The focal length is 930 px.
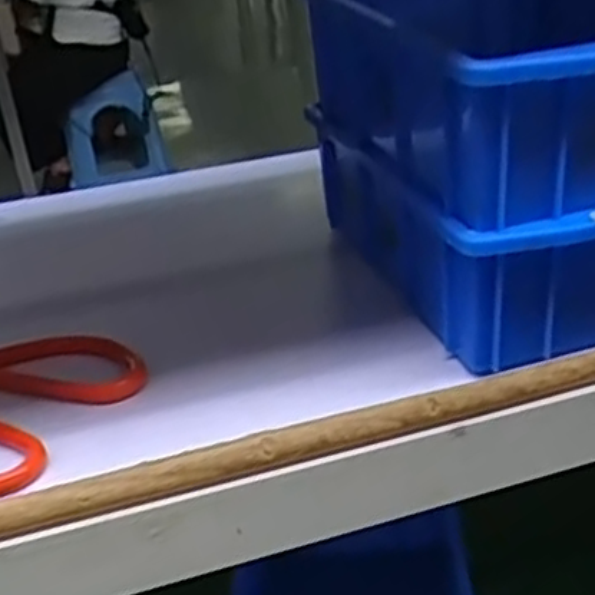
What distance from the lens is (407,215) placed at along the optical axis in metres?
0.39

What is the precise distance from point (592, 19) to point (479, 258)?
0.608 ft

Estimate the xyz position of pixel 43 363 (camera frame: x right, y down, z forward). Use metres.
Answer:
(-0.103, 0.028, 0.391)

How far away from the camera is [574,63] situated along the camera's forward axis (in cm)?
29.8

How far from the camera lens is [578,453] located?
58.7 centimetres

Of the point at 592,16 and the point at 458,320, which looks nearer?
the point at 458,320

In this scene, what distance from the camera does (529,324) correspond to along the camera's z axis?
14.20 inches

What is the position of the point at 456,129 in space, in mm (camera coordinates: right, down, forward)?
(56, -58, 330)

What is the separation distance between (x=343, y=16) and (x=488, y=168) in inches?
4.99

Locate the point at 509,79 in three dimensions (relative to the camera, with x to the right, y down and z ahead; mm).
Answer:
(68, -69, 301)

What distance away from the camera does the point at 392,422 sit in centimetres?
35.5

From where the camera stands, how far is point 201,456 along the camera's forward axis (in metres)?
0.34

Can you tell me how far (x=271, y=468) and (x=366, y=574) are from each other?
0.893 feet

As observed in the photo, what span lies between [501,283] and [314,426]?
0.287 feet

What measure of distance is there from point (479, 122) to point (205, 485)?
0.16 metres

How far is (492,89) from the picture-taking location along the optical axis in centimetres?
30.8

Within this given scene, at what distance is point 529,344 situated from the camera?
1.191 ft

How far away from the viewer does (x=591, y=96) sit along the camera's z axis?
1.036ft
